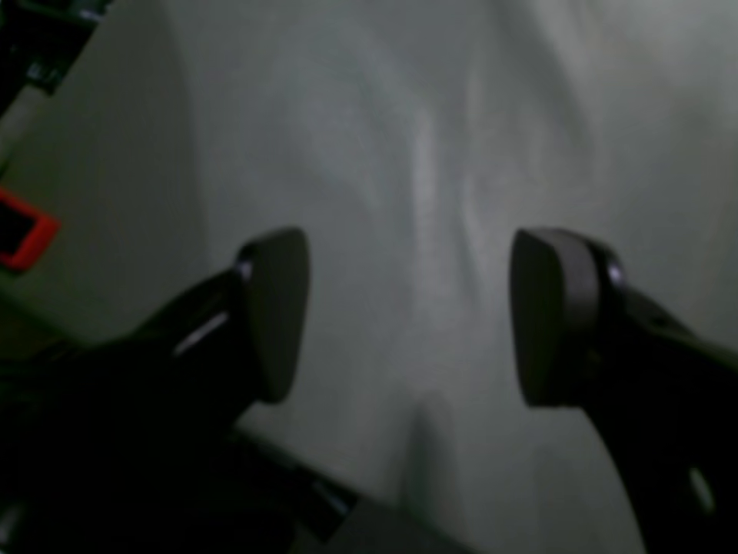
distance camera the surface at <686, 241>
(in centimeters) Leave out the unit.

16.8

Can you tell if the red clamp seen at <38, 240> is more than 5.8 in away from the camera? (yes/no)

Yes

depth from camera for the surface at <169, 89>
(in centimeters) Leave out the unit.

24.3

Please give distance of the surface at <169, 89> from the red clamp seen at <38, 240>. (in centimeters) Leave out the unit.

10.3

